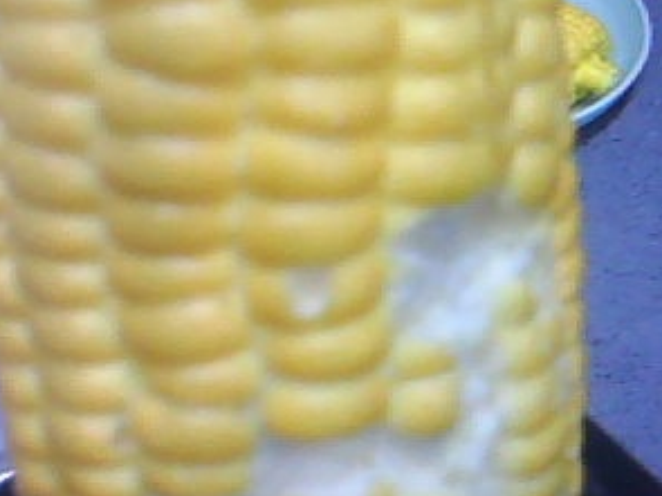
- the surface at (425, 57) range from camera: 72 millimeters
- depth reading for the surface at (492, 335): 81 millimeters
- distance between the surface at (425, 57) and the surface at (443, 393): 24 millimeters
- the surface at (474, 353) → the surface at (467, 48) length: 22 millimeters
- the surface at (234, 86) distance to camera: 69 millimeters
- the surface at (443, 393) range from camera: 79 millimeters
